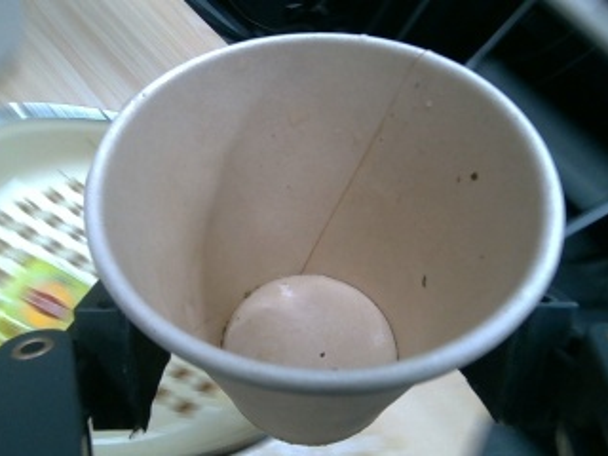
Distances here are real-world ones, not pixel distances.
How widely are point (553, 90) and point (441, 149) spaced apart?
6.667 feet

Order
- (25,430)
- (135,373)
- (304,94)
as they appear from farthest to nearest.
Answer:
(304,94) > (135,373) > (25,430)

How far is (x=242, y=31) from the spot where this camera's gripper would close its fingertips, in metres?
1.754

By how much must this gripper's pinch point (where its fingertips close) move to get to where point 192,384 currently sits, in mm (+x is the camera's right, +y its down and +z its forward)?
(-41, 50, 39)

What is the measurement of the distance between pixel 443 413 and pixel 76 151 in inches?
12.36

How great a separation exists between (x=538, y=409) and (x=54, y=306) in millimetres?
147

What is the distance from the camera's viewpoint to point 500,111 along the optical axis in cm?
7.3

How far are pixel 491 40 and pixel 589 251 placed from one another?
1055mm

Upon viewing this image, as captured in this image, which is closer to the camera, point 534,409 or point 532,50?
point 534,409

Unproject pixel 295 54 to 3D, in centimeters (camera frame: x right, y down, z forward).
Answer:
(-0.2, -3.6, 8.5)

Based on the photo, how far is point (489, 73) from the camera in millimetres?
1716

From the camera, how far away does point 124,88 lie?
36.2 centimetres

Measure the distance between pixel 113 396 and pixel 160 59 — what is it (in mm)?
406

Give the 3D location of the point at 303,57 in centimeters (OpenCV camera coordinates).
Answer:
(0.0, -3.5, 8.6)

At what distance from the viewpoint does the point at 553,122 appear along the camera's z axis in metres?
1.728

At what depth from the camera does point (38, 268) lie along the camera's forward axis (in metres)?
0.146

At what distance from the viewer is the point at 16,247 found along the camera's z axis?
0.474 ft

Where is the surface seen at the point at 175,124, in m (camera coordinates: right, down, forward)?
(-0.025, -0.020, 0.079)

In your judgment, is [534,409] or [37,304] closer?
[534,409]

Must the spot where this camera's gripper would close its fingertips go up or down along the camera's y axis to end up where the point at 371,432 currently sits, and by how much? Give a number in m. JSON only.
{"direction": "down", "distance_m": 0.134}

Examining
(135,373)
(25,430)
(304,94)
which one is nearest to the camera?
(25,430)

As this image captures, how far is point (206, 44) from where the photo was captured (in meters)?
0.453

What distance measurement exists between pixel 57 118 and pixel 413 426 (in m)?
0.302

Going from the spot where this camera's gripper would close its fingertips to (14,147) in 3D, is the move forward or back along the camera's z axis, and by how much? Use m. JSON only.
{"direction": "forward", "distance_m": 0.038}

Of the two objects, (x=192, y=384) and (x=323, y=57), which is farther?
(x=192, y=384)

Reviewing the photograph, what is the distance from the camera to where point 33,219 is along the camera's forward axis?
153mm

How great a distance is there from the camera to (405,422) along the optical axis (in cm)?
30.8
